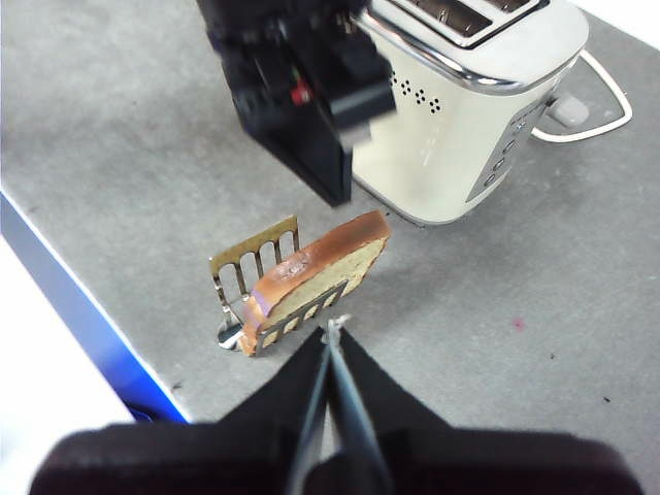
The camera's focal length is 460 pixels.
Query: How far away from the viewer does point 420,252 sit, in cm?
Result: 44.8 cm.
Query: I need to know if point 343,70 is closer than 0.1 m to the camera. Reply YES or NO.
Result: NO.
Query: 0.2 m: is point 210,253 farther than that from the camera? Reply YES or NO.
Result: YES.
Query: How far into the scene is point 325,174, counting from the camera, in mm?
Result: 257 mm.
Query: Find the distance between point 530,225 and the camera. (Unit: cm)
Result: 47.9 cm.
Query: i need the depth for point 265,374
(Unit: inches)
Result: 14.6 in.
